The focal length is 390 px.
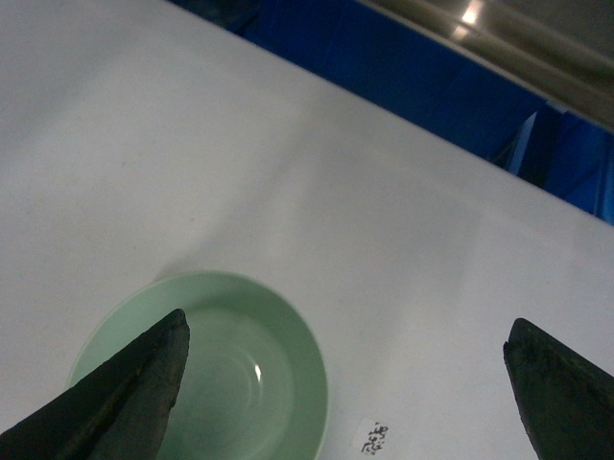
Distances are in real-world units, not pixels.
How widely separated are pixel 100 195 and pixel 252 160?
103 millimetres

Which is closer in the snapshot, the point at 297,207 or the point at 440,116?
the point at 297,207

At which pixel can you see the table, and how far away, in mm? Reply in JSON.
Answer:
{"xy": [384, 192], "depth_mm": 294}

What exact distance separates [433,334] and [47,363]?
0.230 m

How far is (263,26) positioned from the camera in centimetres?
61.4

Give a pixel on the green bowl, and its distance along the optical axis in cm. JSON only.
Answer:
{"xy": [241, 375], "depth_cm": 22.5}

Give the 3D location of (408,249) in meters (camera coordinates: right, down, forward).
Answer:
(0.067, 0.009, 0.279)

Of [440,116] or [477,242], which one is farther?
[440,116]

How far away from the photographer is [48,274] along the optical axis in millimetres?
224

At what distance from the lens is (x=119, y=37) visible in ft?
0.973

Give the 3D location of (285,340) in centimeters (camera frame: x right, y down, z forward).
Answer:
(-1.7, 6.0, 22.3)

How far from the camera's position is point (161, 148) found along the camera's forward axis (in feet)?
0.883

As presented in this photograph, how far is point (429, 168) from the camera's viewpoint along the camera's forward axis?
313 millimetres

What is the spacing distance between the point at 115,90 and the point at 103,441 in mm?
278

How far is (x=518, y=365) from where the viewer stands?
94mm

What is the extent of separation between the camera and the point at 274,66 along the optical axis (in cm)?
31.9

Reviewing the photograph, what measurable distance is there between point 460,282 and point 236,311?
159mm

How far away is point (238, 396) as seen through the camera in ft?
0.726

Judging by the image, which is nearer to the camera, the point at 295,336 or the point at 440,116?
the point at 295,336
